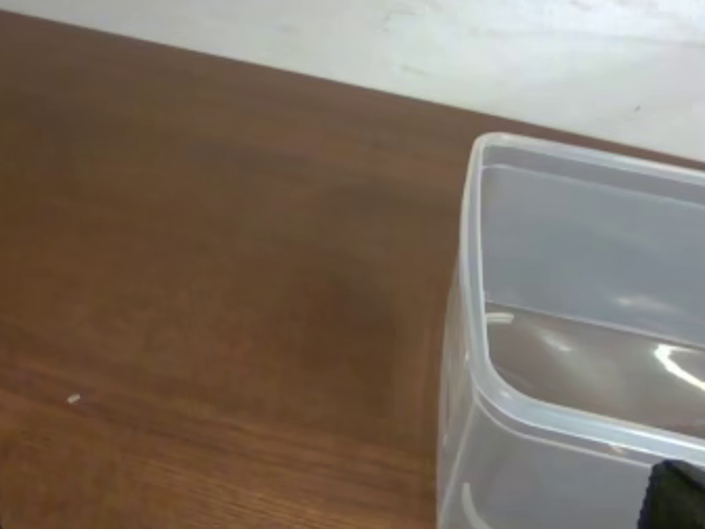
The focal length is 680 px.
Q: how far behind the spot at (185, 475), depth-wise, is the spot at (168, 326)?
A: 66 mm
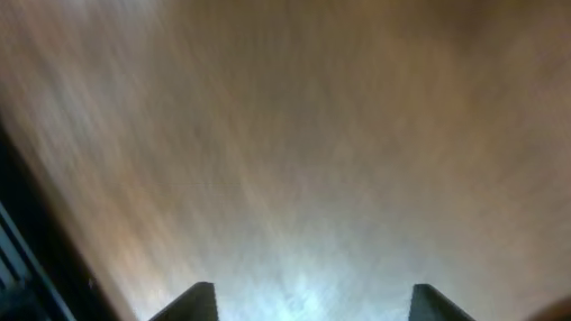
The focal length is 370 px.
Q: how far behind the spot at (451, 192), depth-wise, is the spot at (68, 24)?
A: 58 mm
